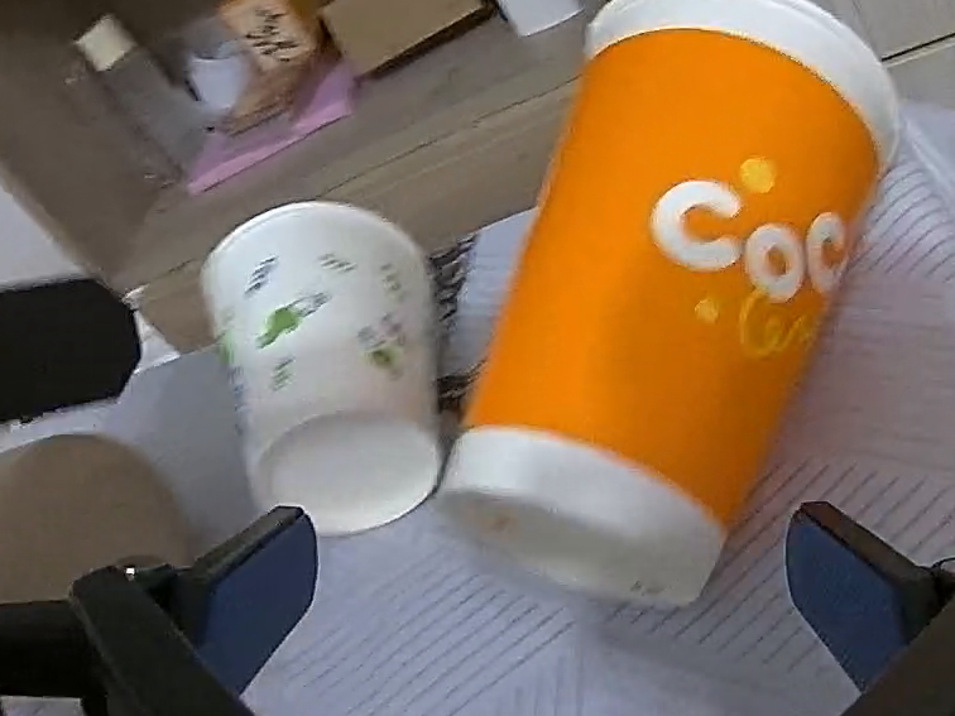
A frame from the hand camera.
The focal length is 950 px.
Viewing this photo the right way up, on which side of the white cup near (332, 358) does the orange cup near (686, 294) appear: right or left?

Right

A person facing toward the camera: which side of the orange cup near (686, 294) is the white cup near (332, 358) on for them, right or left?

Right

